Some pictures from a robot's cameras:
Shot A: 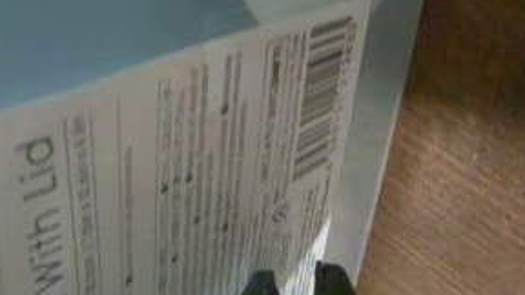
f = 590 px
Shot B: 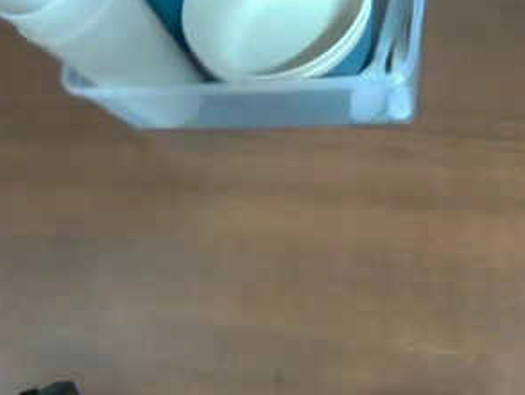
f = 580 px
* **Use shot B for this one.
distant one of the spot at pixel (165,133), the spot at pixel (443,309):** The spot at pixel (165,133)
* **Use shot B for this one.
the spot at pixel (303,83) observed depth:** 18.3 inches
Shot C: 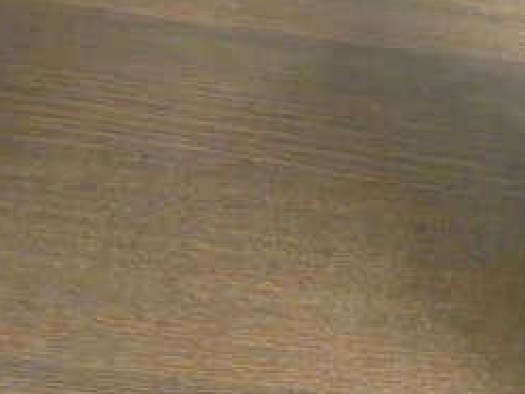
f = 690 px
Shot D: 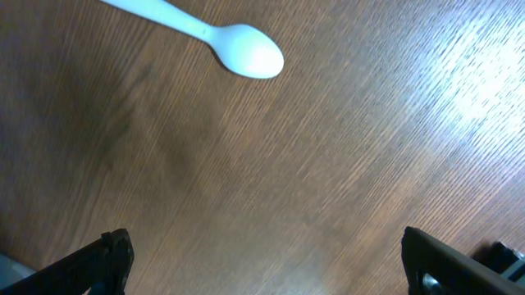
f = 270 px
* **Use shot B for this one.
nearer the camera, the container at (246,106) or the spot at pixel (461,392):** The spot at pixel (461,392)
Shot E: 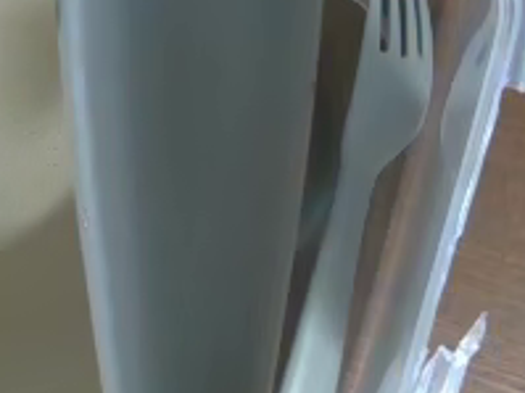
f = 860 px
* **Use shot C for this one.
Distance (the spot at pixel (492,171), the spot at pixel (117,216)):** 8.9 inches
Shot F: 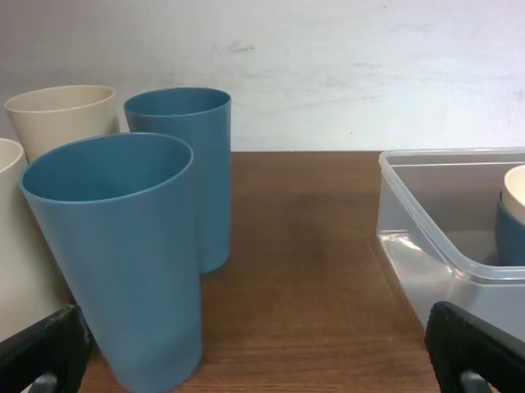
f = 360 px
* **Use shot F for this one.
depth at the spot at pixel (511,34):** 21.3 inches
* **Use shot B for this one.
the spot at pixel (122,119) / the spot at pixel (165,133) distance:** 1.8 inches
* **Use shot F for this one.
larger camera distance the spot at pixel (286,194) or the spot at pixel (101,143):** The spot at pixel (286,194)
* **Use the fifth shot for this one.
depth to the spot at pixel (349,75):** 10.0 inches
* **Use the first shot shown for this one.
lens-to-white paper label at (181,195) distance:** 3.3 inches
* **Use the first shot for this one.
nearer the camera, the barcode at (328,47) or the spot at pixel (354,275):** The barcode at (328,47)
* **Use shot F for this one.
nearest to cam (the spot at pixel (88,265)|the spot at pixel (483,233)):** The spot at pixel (88,265)
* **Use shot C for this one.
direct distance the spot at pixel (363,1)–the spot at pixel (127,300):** 10.2 inches
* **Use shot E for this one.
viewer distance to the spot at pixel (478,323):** 10.5 inches
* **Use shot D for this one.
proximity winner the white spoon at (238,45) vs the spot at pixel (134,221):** The white spoon at (238,45)
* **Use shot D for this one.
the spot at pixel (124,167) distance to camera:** 9.4 inches
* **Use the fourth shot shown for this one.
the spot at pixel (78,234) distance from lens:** 10.5 inches
